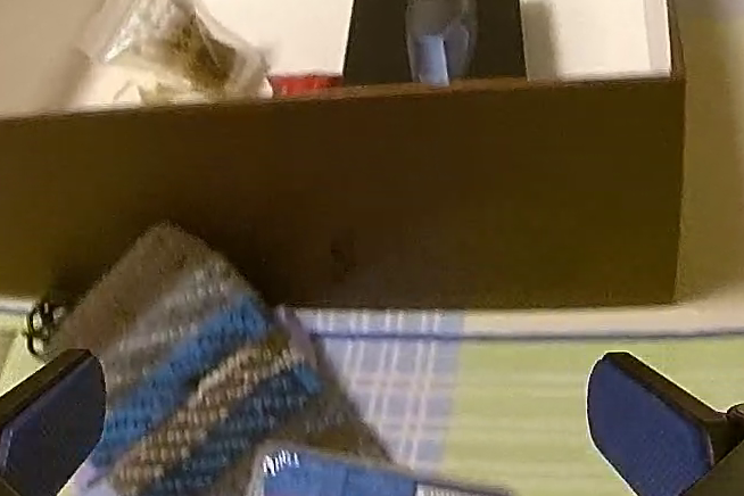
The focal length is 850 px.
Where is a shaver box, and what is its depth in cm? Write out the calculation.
Location: (428, 22)
Edge pixels: (349, 27), (520, 9)
Apparent span = sqrt((520 - 349)^2 + (27 - 9)^2) = 172 px
True span ≈ 7.7 cm
Distance from the camera = focal length * true span / apparent span = 850 * 7.7 / 172 = 38.1 cm
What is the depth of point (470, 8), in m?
0.368
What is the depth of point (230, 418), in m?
0.281
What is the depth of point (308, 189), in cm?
27.7
